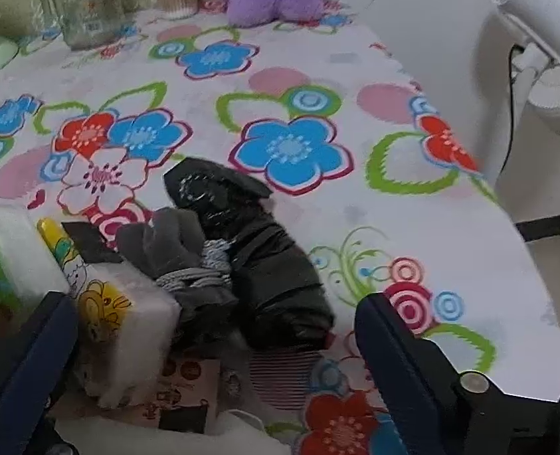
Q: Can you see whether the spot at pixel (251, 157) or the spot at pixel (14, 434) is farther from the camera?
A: the spot at pixel (251, 157)
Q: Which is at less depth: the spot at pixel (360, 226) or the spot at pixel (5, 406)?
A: the spot at pixel (5, 406)
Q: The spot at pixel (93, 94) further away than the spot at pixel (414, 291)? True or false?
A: true
